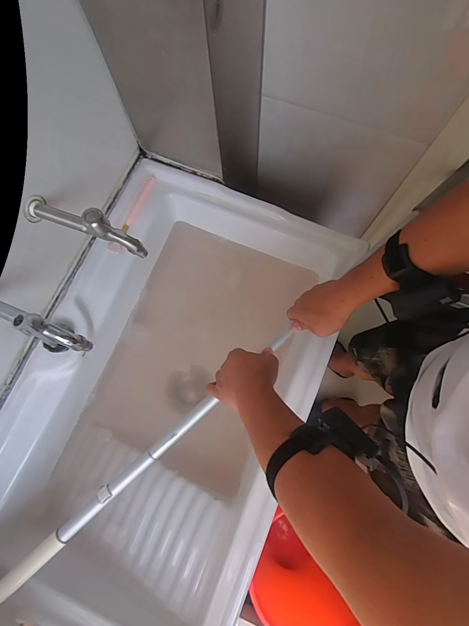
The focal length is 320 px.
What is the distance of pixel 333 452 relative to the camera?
0.308 meters

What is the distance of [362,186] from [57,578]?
3.357 feet

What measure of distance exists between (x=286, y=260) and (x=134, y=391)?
1.453 ft

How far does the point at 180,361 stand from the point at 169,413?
12.0 centimetres

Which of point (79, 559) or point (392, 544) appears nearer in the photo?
point (392, 544)

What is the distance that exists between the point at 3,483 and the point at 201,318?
0.476 m

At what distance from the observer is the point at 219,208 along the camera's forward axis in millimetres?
668

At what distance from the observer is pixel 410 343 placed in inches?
24.86

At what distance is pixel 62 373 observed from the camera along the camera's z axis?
1.951 feet

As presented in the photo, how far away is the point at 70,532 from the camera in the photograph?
0.494 metres

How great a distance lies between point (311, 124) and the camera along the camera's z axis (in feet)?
2.317

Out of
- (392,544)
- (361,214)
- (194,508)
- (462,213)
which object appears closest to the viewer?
(392,544)

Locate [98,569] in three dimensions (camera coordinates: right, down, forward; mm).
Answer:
(-238, 450, 558)

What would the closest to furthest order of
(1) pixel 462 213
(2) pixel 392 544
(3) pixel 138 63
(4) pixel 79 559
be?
(2) pixel 392 544 < (1) pixel 462 213 < (3) pixel 138 63 < (4) pixel 79 559

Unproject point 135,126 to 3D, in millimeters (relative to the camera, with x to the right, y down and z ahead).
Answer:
(-191, -357, 610)

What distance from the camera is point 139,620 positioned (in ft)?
1.716

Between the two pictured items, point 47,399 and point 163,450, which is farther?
point 47,399

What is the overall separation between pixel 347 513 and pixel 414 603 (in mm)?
60

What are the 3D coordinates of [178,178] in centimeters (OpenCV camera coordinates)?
(-12.0, -28.6, 67.5)

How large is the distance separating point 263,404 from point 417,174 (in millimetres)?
645

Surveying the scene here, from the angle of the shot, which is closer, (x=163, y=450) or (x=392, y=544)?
(x=392, y=544)

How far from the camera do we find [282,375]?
0.651 m

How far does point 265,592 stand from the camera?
881 mm
